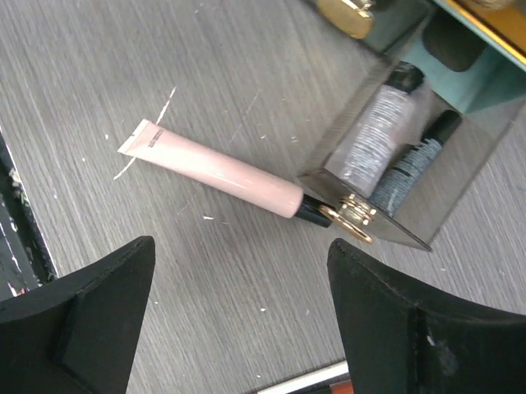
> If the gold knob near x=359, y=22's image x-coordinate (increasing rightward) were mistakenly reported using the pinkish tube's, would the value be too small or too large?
too small
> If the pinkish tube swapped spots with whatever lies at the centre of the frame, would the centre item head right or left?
left
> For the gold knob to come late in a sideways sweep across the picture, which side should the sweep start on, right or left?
left
